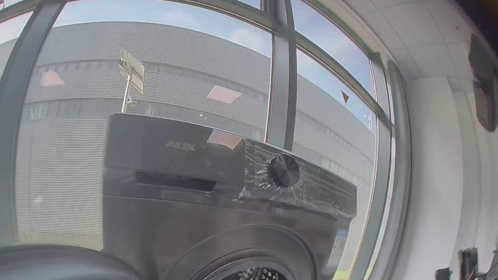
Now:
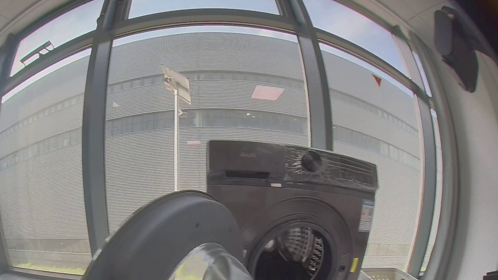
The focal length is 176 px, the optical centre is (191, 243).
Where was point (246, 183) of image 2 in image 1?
[175, 197]
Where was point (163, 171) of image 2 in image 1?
[86, 164]
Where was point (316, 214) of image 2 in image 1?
[278, 249]
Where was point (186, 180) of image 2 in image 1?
hidden
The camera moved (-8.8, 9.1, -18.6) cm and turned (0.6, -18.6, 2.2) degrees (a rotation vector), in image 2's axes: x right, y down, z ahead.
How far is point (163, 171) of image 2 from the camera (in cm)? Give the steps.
Same point in image 1: (86, 164)
Lens distortion: too large to triangulate
Estimated depth ≈ 107.0 cm
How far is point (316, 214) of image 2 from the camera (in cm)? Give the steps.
Same point in image 1: (278, 249)
Lens distortion: too large to triangulate
Estimated depth ≈ 45.2 cm
